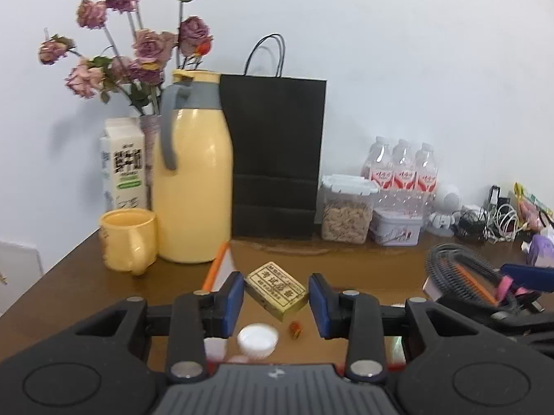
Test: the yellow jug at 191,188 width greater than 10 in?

No

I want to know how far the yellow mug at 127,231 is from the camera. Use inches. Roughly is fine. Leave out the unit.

17

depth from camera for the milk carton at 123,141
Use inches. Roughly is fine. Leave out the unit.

20

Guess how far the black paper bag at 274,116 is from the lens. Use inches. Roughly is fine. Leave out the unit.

23

